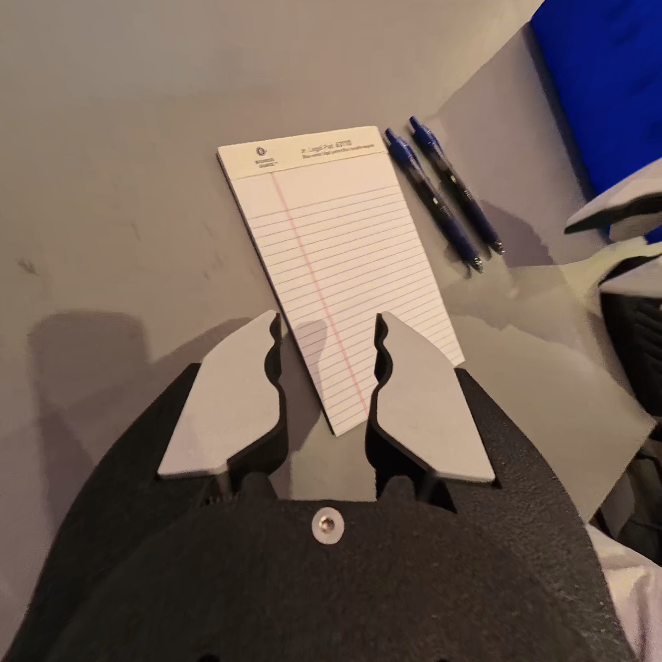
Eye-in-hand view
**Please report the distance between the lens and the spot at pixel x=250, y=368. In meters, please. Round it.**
approximately 0.09 meters

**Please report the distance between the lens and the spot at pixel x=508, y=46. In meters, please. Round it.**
approximately 0.29 meters

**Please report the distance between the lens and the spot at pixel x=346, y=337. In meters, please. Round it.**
approximately 0.20 meters

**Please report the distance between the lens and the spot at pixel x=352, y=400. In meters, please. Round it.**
approximately 0.20 meters

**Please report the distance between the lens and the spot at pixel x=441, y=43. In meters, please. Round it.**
approximately 0.26 meters

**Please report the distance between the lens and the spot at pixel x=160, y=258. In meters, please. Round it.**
approximately 0.16 meters

